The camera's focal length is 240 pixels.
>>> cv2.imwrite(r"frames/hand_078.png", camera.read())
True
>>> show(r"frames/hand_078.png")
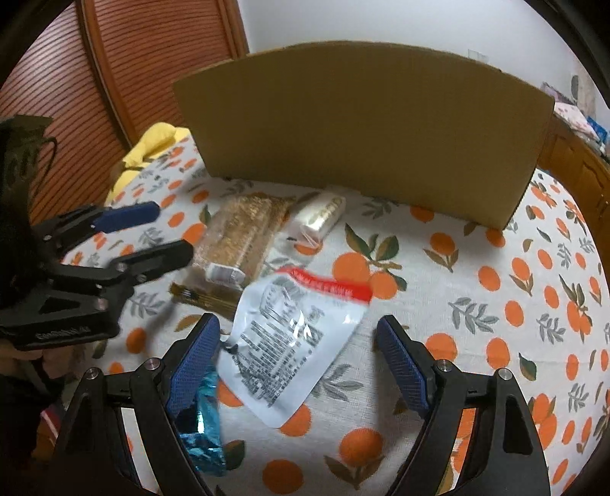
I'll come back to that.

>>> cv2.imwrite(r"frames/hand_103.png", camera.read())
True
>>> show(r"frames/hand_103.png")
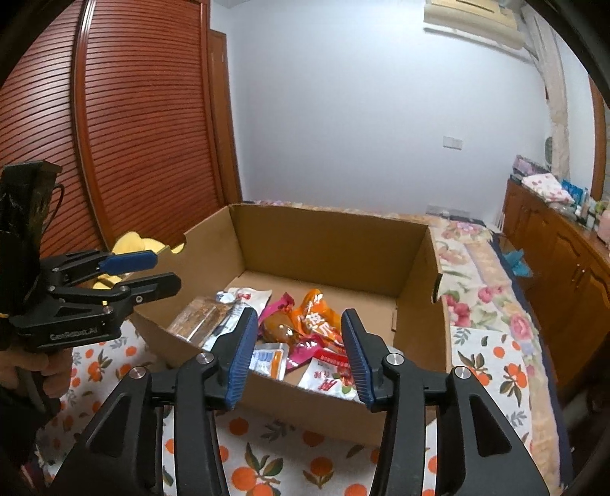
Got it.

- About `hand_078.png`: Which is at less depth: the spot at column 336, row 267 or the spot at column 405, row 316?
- the spot at column 405, row 316
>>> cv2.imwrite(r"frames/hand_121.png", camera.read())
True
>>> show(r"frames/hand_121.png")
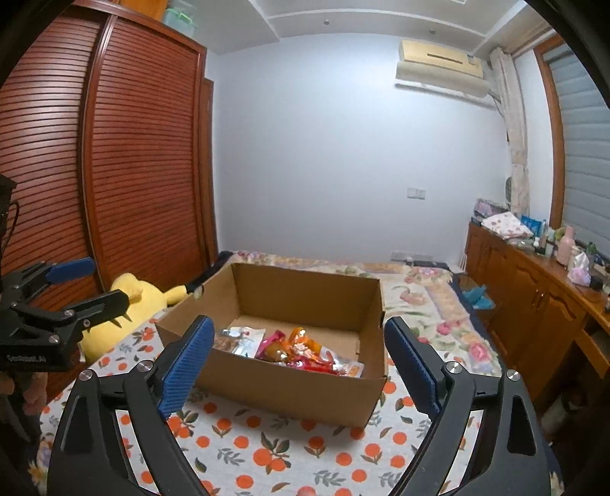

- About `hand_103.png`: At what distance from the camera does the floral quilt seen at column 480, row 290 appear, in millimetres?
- 654 mm
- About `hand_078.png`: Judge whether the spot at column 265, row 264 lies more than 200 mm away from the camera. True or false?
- false
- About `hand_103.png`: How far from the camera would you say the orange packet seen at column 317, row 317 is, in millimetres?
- 283 mm
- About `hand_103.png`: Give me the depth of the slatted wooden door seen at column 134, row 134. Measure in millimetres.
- 638 mm
